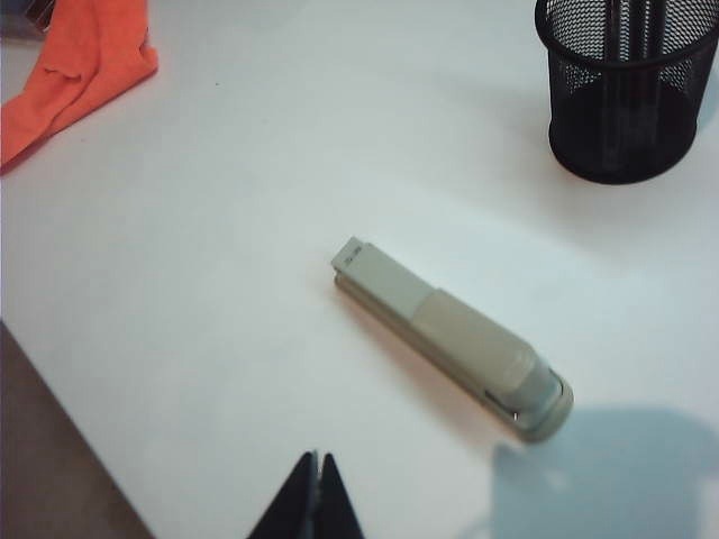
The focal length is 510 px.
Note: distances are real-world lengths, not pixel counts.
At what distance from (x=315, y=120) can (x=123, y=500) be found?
311 mm

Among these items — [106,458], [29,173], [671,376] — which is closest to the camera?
[671,376]

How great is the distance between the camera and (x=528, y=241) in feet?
1.01

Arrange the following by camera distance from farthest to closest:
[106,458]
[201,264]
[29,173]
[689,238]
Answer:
[29,173] → [201,264] → [106,458] → [689,238]

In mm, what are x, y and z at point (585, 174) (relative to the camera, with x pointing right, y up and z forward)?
(133, 56, 311)

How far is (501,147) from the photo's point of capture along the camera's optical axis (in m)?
0.34

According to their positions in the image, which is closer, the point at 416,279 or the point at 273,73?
the point at 416,279

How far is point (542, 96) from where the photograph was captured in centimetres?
34.9

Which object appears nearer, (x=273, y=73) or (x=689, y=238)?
(x=689, y=238)

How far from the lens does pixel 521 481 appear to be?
255 millimetres

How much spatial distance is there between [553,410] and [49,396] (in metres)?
0.38

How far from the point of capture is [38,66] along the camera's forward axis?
589mm

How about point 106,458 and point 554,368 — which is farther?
point 106,458

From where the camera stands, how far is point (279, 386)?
0.33 meters

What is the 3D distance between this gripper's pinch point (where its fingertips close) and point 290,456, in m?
0.22

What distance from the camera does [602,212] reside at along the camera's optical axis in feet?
0.98

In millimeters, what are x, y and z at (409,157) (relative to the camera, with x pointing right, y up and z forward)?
(31, 79, 367)

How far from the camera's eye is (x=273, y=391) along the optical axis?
327mm

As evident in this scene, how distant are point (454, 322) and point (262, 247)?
0.19 m

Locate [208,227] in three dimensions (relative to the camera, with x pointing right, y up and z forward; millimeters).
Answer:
(-127, 33, 411)

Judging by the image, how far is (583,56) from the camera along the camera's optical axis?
9.37 inches

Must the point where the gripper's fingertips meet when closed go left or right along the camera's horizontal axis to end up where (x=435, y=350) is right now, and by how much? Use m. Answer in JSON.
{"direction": "right", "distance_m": 0.043}

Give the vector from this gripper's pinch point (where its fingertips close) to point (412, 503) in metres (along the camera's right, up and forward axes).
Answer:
(0.033, -0.087, 0.173)

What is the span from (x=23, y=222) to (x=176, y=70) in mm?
215

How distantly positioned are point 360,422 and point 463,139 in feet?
0.66

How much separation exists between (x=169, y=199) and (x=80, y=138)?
0.17m

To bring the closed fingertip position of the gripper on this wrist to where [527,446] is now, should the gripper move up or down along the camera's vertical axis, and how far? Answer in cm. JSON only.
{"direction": "down", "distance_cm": 5.4}
